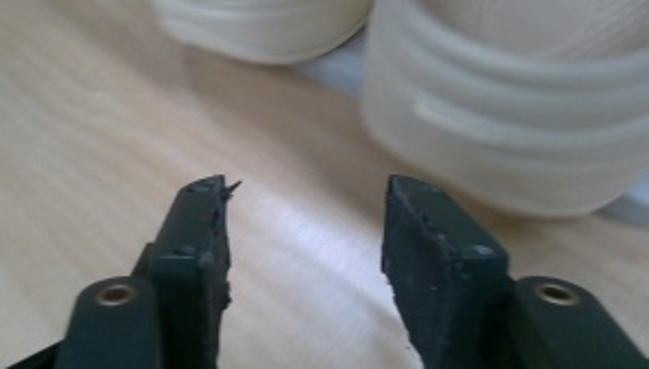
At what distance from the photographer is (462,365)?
0.262 feet

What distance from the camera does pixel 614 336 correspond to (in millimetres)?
65

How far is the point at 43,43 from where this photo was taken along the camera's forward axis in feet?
0.712

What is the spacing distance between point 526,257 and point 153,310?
11.9 cm

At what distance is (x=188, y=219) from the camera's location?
82 mm

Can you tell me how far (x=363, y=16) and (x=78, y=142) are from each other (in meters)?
0.122

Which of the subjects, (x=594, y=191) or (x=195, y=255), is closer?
(x=195, y=255)

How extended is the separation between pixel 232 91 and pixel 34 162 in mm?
86

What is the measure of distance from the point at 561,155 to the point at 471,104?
0.075 ft

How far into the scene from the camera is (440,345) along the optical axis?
0.080 m

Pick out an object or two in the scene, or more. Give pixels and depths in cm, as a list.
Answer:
- beige slippers (564, 67): 10.1 cm

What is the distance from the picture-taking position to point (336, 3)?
0.164m

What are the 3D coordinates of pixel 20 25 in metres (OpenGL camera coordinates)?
(-0.153, 0.080, -0.225)

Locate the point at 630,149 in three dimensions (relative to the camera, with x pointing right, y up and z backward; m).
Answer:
(0.066, 0.008, -0.112)

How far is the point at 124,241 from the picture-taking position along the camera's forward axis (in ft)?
0.531

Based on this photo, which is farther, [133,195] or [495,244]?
[133,195]

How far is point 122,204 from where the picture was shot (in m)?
0.170

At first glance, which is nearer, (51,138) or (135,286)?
(135,286)
